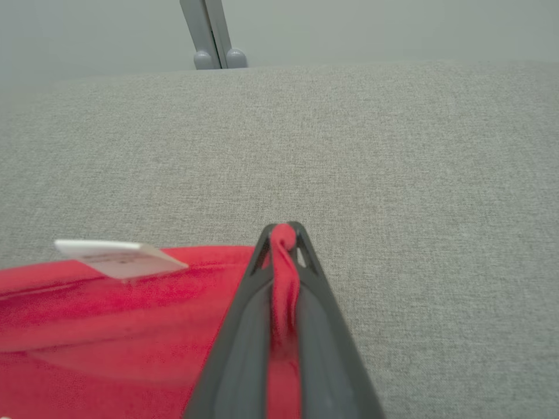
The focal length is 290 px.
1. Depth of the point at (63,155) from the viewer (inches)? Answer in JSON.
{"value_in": 10}
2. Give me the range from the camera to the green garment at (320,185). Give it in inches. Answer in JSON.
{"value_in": null}
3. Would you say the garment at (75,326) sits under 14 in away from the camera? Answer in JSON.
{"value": true}
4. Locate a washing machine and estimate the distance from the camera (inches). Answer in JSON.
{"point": null, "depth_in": null}
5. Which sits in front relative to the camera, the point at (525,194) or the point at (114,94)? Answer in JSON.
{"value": "point at (525,194)"}
